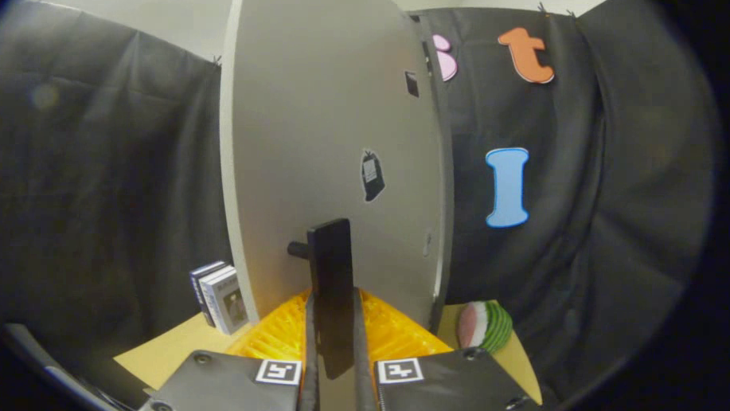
In this photo, of the point at (150, 55) and the point at (459, 361), the one closer to the camera is the point at (459, 361).
Seen from the camera, the point at (285, 326) lies at a depth of 106 millimetres.
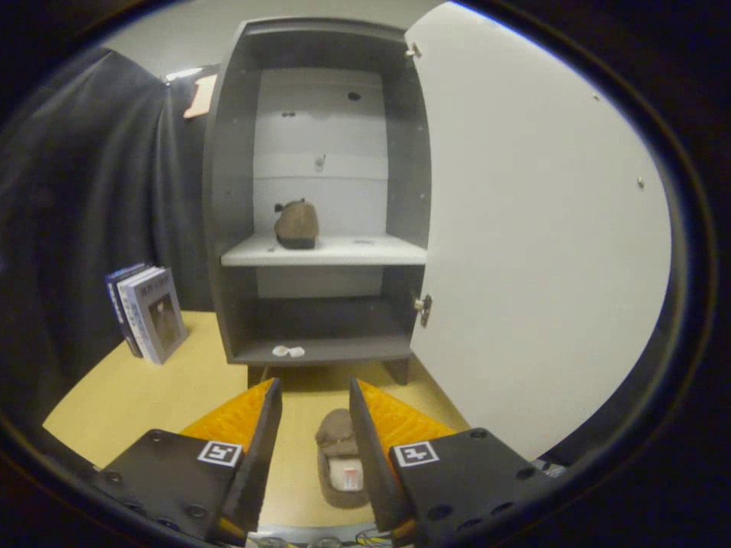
In this photo, of the point at (426, 109) and the point at (400, 182), the one closer to the camera is the point at (426, 109).
Seen from the camera, the point at (330, 467) lies at a depth of 257 millimetres.
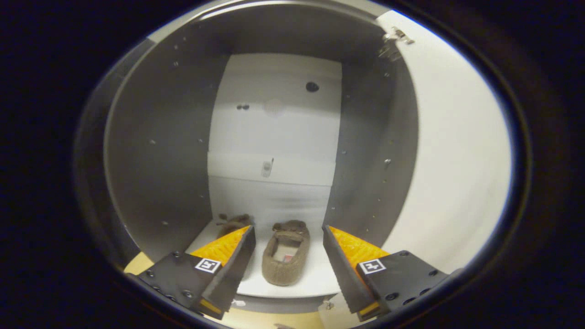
In this photo, of the point at (345, 98) and the point at (398, 144), the one closer to the camera is the point at (398, 144).
Seen from the camera, the point at (382, 171) lies at a depth of 174 millimetres.
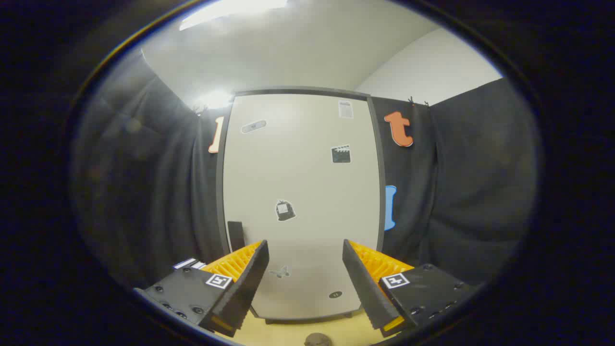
In this photo, of the point at (332, 111) and the point at (410, 188), the one closer to the camera is the point at (332, 111).
Seen from the camera, the point at (329, 153) lies at a depth of 333 millimetres.
